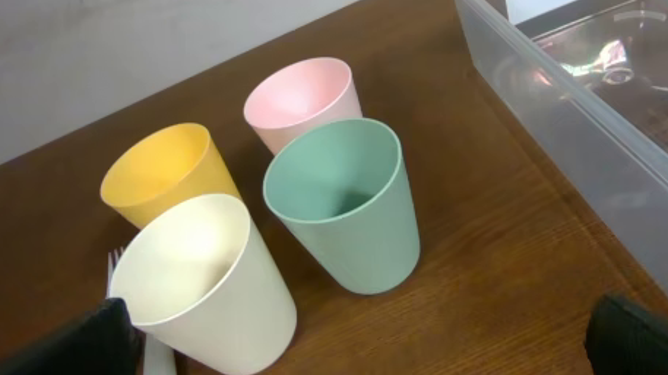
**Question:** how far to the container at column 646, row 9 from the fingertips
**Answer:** Around 0.418 metres

